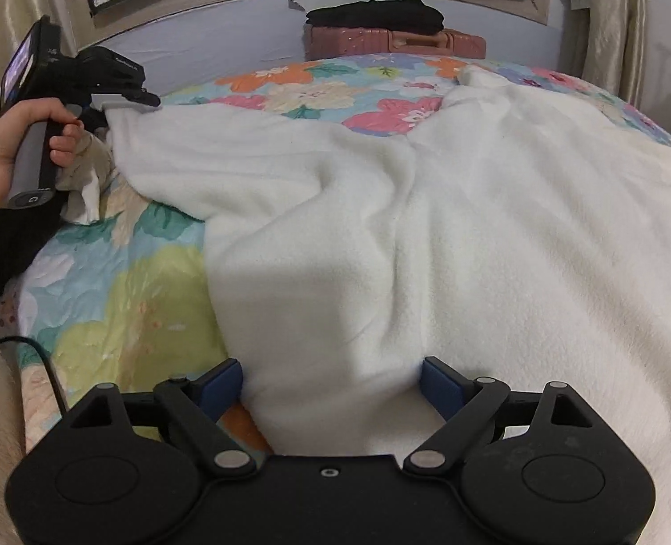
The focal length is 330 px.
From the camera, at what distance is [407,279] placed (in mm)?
162

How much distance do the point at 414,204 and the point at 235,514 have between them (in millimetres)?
186

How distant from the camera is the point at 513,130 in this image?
289mm

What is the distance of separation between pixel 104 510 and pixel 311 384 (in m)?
0.107

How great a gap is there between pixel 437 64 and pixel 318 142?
1.399 feet

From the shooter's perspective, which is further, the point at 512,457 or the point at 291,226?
the point at 291,226

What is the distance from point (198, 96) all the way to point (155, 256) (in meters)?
0.399

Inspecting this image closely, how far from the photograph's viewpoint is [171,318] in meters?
0.170

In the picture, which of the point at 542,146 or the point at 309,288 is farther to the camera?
the point at 542,146

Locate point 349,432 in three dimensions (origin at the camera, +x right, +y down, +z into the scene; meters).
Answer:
(0.006, 0.066, 0.126)

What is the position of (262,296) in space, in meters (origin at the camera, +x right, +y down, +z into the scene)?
(-0.038, 0.012, 0.167)

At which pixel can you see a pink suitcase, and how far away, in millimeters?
(394, 42), 601 millimeters

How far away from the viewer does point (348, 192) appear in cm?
20.9

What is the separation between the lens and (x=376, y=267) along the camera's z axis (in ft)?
0.547

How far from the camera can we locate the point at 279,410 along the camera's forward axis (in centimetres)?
13.3

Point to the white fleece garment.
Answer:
(420, 213)

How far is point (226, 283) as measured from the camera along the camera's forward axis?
175 mm

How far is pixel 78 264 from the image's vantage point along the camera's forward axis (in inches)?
8.29

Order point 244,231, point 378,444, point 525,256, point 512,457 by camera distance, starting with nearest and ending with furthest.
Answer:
point 512,457 < point 378,444 < point 525,256 < point 244,231
